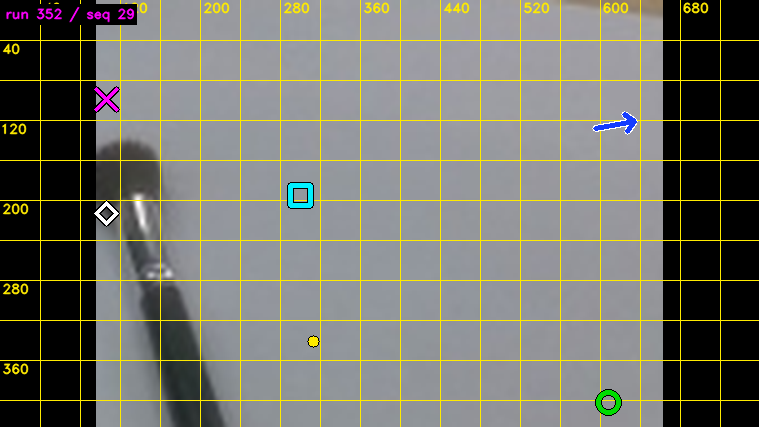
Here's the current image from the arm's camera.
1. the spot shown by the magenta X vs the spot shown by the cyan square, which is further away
The spot shown by the magenta X.
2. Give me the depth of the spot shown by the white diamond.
Roughly 30.0 cm.
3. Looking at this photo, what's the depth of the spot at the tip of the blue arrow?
Roughly 37.2 cm.
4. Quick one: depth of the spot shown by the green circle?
Roughly 24.8 cm.
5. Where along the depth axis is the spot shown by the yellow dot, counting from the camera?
Roughly 25.8 cm.
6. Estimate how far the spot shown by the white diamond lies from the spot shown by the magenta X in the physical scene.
Roughly 8.3 cm.
